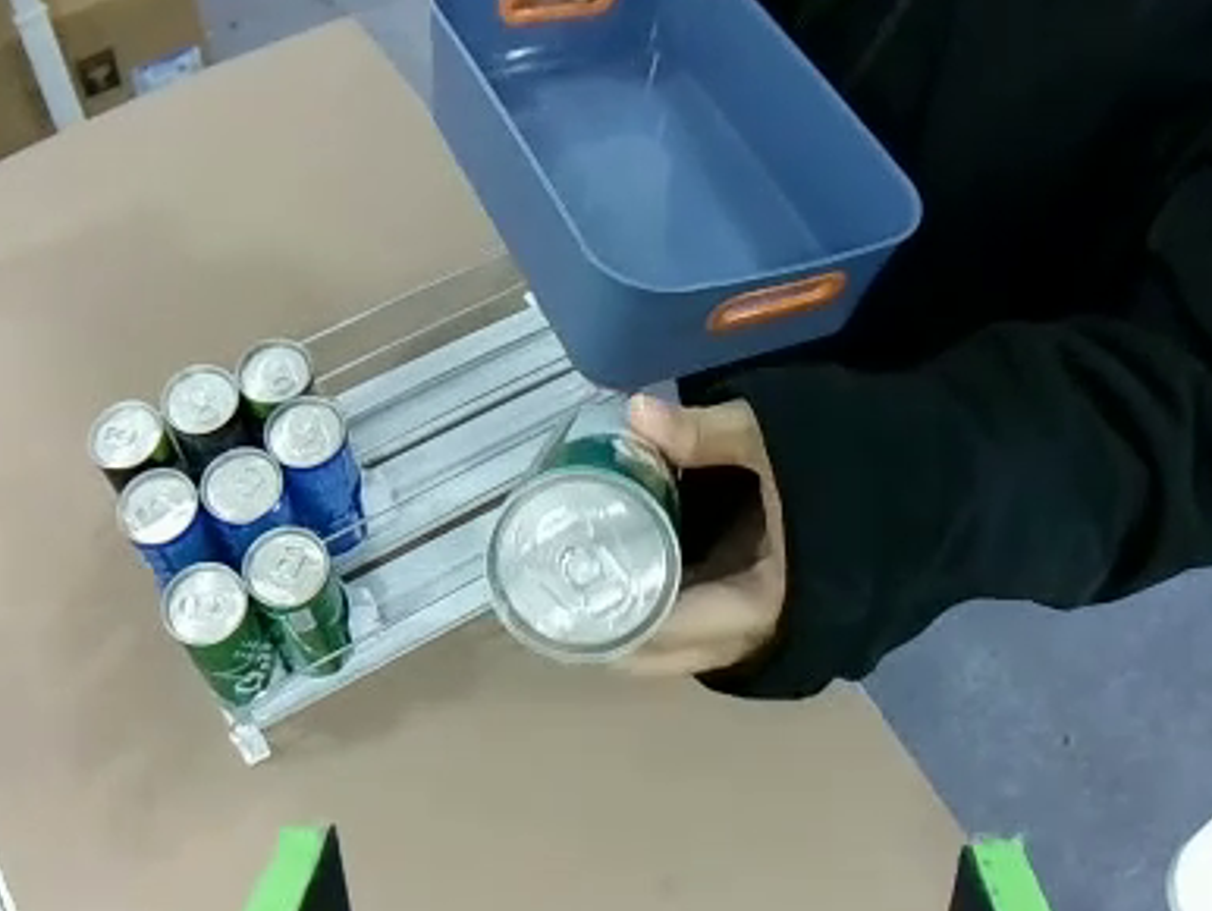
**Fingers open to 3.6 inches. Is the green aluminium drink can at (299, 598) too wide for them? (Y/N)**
N

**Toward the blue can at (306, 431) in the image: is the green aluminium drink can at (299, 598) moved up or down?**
up

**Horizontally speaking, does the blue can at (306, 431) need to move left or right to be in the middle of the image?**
right

